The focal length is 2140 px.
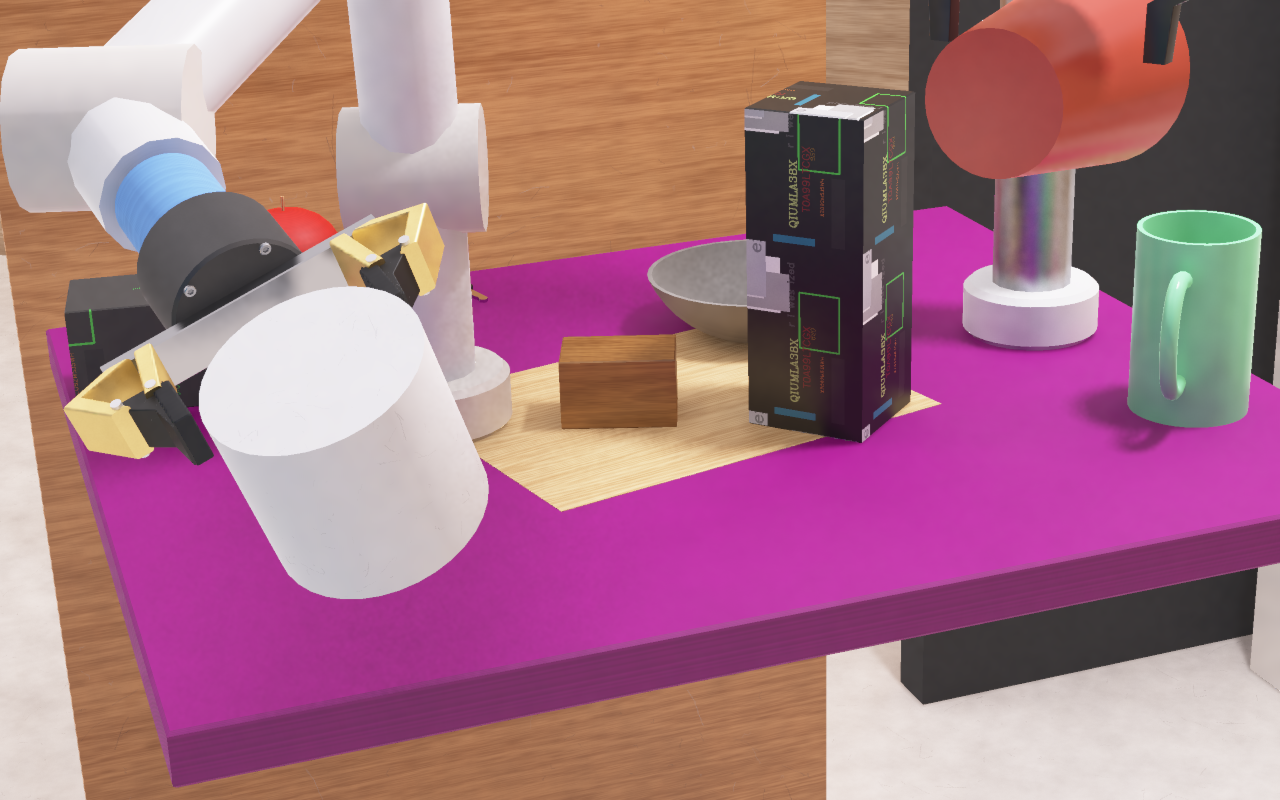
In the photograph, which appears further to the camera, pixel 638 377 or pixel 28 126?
pixel 638 377

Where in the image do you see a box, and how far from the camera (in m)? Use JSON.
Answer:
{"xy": [829, 257], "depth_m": 1.222}

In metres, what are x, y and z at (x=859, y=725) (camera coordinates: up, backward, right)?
(-0.392, -2.580, 0.264)

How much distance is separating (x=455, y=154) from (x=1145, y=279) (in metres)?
0.41

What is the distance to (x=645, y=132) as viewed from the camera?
73.88 inches

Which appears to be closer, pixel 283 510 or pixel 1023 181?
pixel 283 510

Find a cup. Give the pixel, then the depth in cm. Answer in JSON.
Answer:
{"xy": [1053, 88], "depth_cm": 86.2}

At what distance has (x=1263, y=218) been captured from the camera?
2.54 m

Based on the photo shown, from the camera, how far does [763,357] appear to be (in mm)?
1267

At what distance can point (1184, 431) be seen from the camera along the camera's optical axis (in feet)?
4.12

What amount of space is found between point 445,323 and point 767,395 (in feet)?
0.64

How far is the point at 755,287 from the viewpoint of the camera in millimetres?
1253

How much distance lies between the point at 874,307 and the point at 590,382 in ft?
0.57

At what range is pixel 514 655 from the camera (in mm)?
1024

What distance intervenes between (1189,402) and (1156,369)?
0.089 ft

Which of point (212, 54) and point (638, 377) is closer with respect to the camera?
point (212, 54)

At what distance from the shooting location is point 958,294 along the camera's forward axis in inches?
59.06

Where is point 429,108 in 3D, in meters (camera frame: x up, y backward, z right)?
(0.164, -1.203, -0.118)

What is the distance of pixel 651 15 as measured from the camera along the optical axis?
6.044 ft
